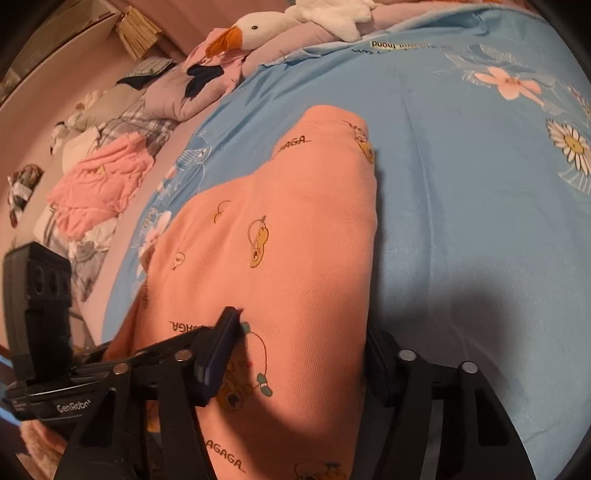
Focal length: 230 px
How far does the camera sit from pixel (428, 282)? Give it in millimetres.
96 millimetres
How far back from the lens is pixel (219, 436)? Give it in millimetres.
81 millimetres
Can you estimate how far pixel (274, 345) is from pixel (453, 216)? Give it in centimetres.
11.1 centimetres
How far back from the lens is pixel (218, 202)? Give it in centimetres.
16.3 centimetres
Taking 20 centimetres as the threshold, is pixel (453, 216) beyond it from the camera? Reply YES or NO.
NO
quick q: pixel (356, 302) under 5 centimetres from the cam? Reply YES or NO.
NO
